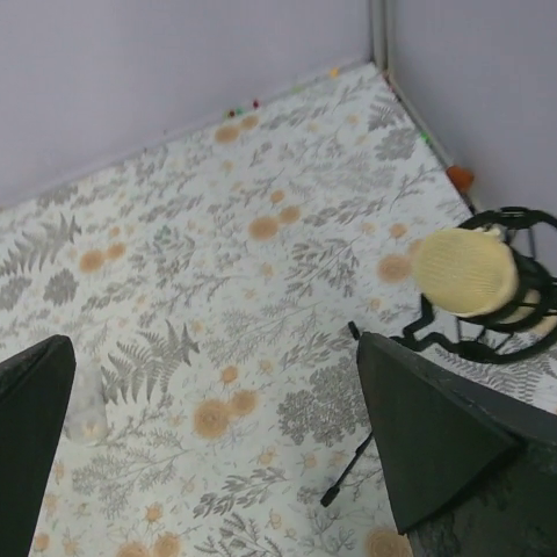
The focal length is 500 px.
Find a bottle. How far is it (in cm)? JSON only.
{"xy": [84, 426], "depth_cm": 62.4}
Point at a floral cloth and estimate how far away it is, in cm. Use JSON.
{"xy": [200, 260], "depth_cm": 69.7}
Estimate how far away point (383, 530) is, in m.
0.476
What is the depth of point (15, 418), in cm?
10.8
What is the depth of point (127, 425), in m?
0.609
